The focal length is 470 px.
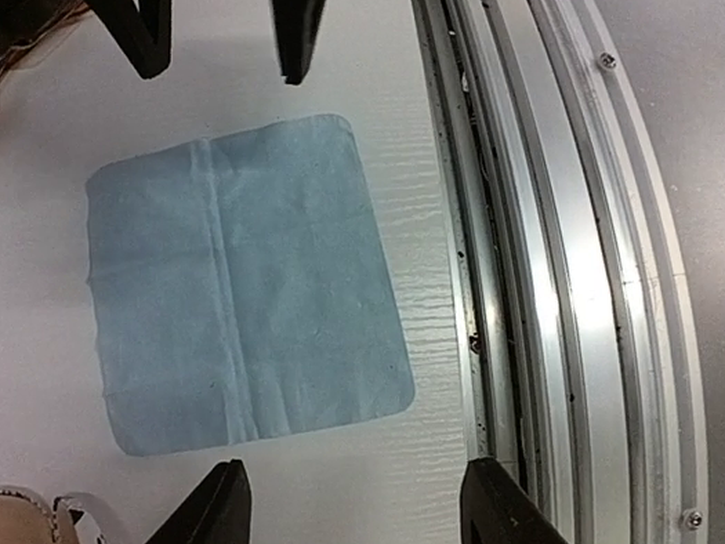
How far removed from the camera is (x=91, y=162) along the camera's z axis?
20.8 cm

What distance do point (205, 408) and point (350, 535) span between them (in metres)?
0.081

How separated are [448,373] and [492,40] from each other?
0.171 metres

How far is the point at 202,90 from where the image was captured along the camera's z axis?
220mm

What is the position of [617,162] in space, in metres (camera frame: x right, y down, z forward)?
(0.128, -0.053, 0.207)

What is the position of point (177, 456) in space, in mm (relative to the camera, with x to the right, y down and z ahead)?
(-78, 80, 181)

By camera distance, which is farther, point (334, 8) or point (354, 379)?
point (334, 8)

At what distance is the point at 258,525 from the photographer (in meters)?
0.177

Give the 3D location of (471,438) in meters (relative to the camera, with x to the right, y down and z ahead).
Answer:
(0.047, 0.071, 0.190)

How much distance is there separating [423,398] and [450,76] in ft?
0.528

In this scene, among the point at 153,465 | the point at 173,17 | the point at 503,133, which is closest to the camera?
the point at 153,465

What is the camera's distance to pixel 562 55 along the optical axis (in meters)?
0.222

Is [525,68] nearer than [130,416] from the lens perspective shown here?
No

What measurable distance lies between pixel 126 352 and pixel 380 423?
0.377 ft

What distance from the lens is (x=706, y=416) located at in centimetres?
18.1

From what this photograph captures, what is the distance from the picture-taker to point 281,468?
7.19 inches

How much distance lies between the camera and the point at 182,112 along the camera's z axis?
21.6 centimetres

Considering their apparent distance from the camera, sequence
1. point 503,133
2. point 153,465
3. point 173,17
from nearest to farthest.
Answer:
1. point 153,465
2. point 503,133
3. point 173,17

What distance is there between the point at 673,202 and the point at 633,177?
2.8 centimetres

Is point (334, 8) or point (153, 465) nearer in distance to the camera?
point (153, 465)

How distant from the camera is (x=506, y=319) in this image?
8.31 inches

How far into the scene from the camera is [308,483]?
0.597 ft

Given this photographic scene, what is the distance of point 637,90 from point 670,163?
0.151 ft
